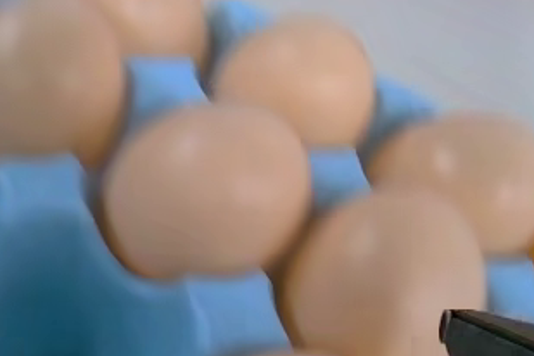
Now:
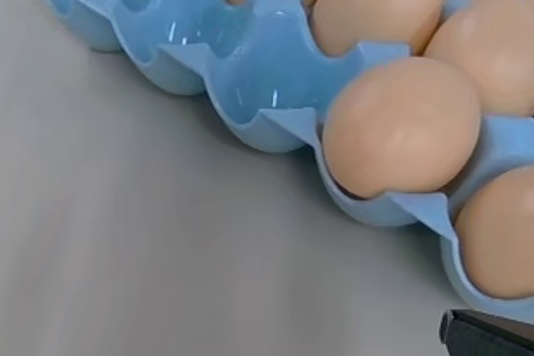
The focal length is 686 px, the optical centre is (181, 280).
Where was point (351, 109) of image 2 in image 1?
out of view
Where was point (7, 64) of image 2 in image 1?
out of view
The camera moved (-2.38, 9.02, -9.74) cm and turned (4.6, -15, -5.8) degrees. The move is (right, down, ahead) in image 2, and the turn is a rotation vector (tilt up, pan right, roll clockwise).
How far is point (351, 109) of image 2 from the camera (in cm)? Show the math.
Match in image 1: out of view, so can't triangulate
Depth by eye ≈ 19.2 cm
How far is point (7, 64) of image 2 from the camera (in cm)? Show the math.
Match in image 1: out of view, so can't triangulate
Depth by eye ≈ 28.1 cm
